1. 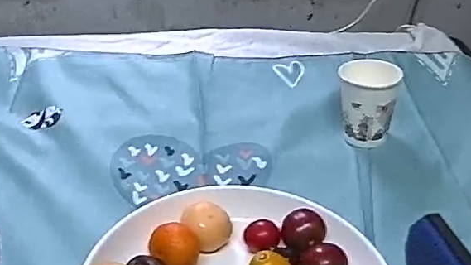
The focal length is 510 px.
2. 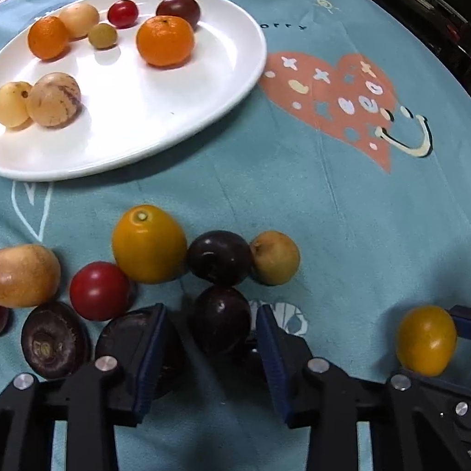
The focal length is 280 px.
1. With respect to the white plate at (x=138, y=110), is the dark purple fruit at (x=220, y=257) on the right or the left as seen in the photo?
right
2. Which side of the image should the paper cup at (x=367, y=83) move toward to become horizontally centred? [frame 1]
left
